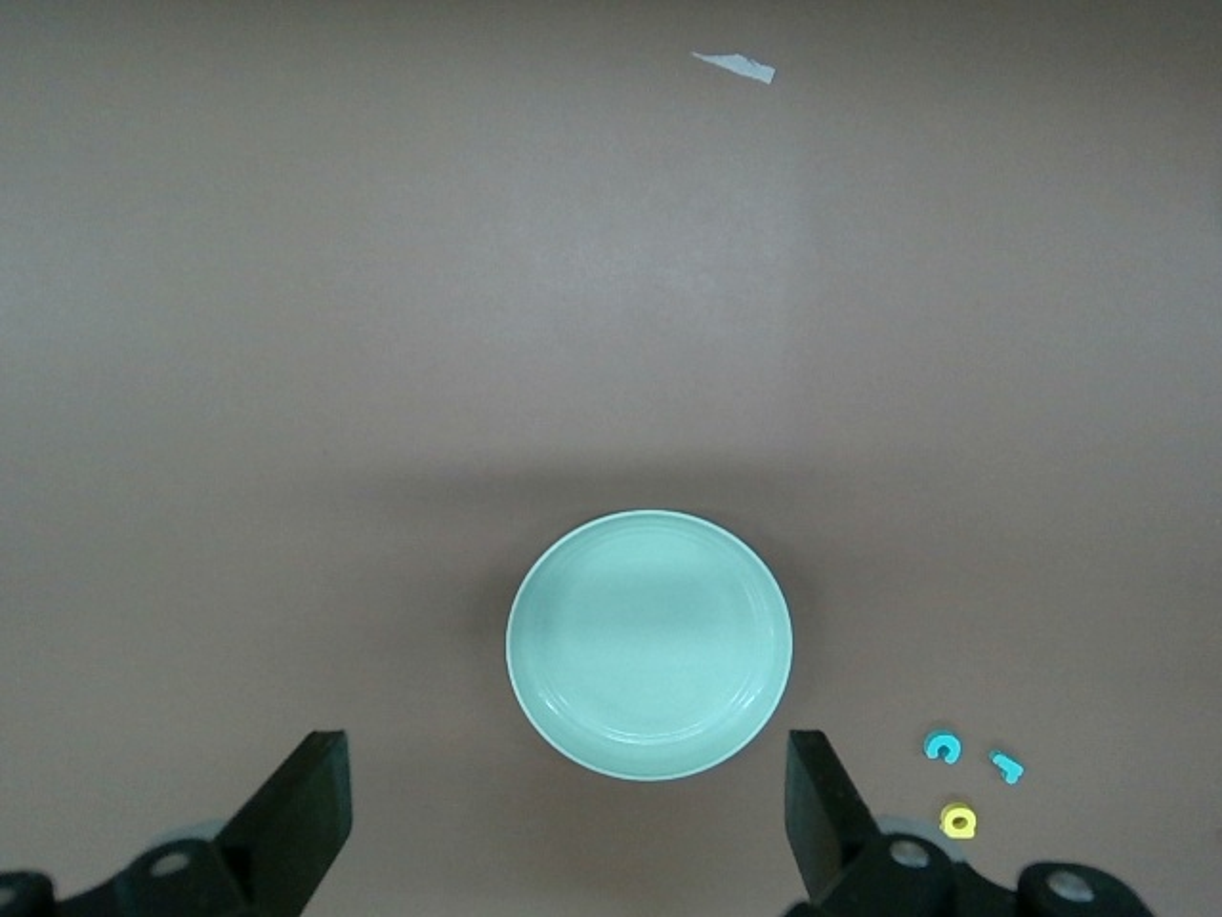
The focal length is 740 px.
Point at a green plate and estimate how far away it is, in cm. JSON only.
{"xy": [646, 640], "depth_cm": 53.4}
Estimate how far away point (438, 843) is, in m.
0.565
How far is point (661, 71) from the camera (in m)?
0.479
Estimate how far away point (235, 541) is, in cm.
52.9
